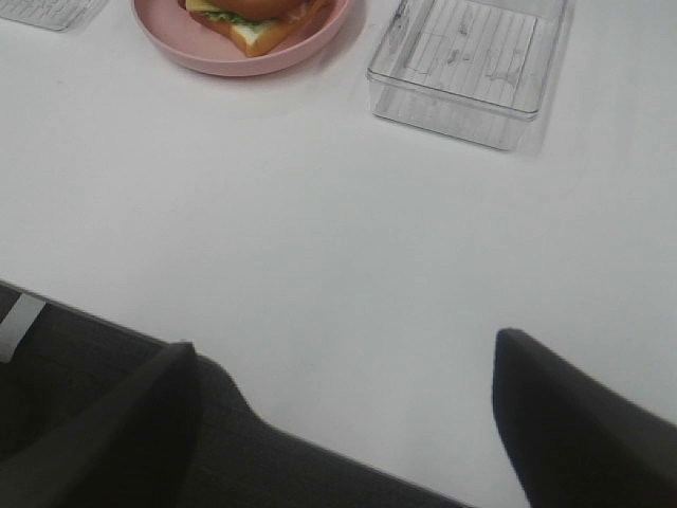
Where's the sandwich at pixel column 257, row 25 relative to you, gripper frame, all three ways? No need to be exact.
Answer: Left: 6 cm, then up: 8 cm, then forward: 40 cm
fingers -> the plate at pixel column 186, row 42: lateral, vertical, depth? No need to be exact.
Answer: Left: 13 cm, then up: 6 cm, then forward: 42 cm
